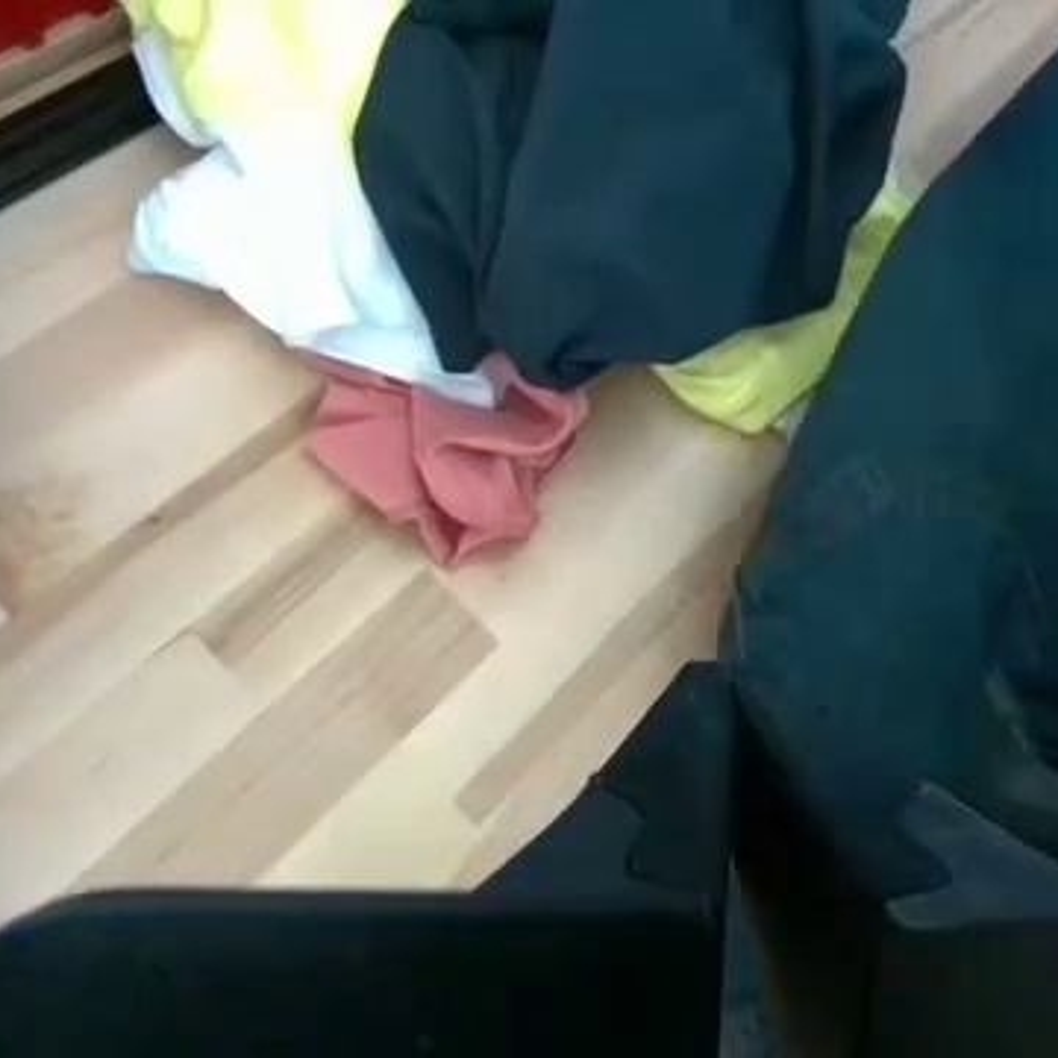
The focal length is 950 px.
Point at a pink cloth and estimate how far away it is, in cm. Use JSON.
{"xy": [445, 456], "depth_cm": 35.4}
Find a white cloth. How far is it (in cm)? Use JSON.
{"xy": [295, 251], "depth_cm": 34.7}
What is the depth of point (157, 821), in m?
0.33
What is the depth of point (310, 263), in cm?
34.7
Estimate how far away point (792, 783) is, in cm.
7.4
